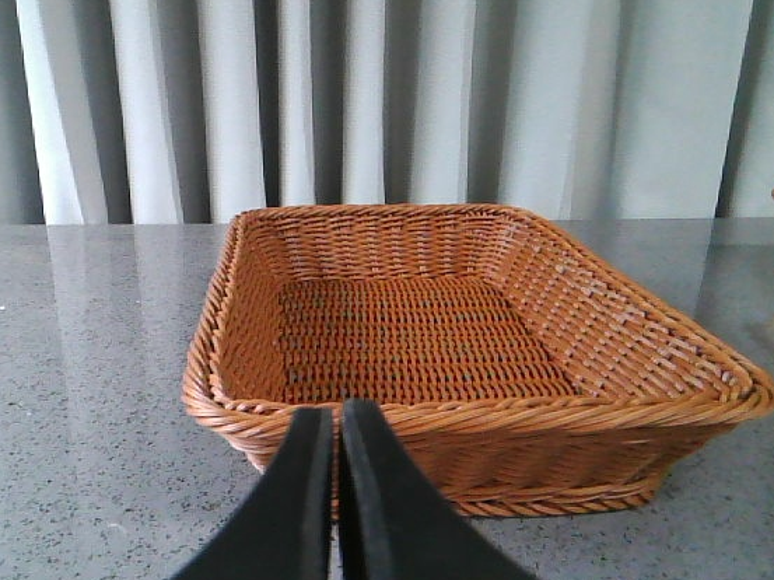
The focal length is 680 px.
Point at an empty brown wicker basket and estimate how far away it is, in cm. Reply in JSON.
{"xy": [487, 426], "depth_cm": 25.6}
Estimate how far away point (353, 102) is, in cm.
75.7
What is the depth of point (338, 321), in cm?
49.3
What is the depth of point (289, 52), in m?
0.727
